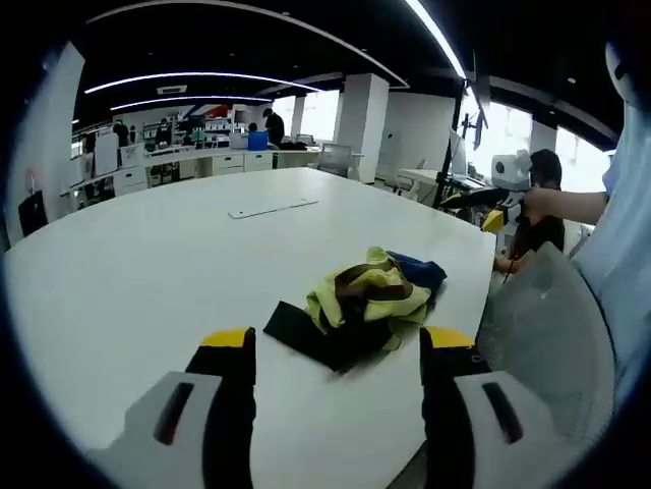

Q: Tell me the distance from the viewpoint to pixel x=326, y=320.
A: 0.227 metres
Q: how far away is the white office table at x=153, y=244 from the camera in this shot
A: 0.361 metres
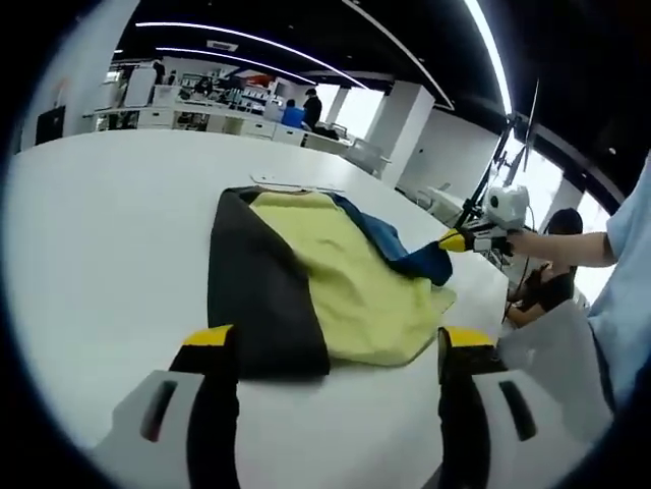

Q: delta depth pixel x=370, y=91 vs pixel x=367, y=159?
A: 1.920 metres
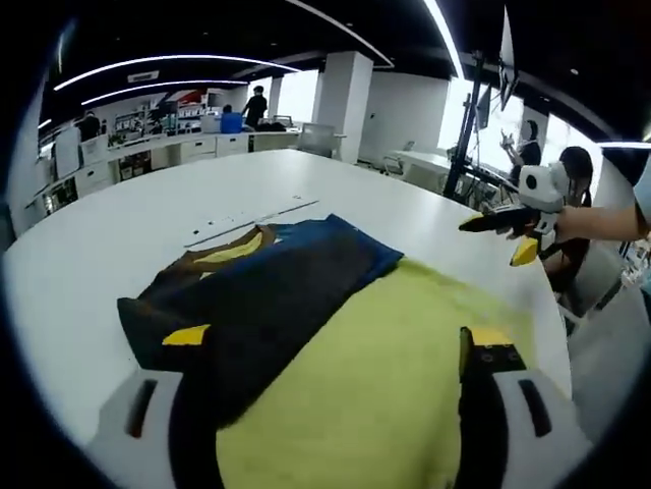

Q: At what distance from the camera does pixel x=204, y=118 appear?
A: 2.047 metres
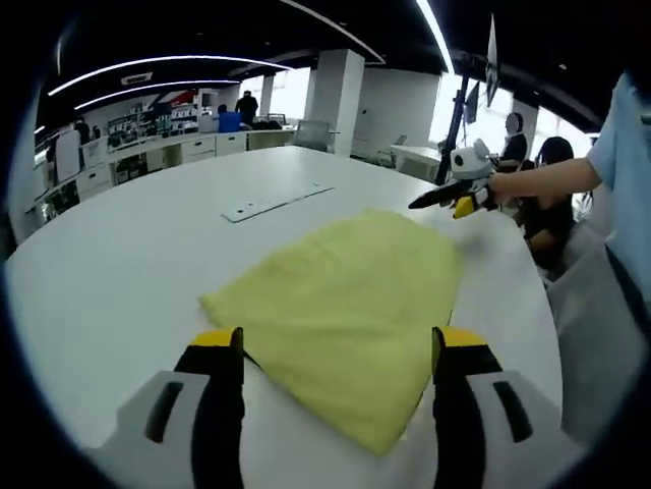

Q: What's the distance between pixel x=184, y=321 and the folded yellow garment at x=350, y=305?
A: 0.183 metres
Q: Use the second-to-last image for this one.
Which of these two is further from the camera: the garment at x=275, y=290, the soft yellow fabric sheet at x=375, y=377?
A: the garment
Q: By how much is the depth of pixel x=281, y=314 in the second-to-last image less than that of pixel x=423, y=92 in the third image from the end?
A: 3.209 metres
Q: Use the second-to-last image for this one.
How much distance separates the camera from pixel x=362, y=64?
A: 3.191 metres
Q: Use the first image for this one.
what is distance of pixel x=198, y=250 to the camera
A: 0.371 metres
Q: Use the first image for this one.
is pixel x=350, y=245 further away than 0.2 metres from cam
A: yes
